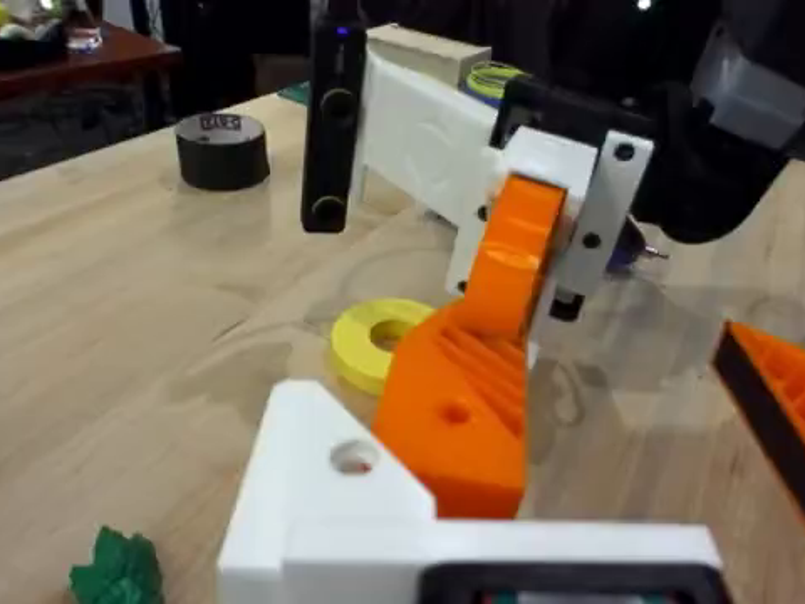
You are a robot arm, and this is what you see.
narrower than 0.16 meters, the black tape roll? Yes or no? Answer: yes
